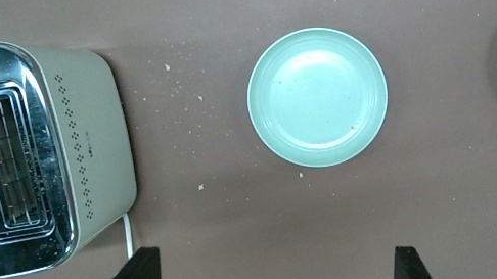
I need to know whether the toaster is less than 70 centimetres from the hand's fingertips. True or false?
true
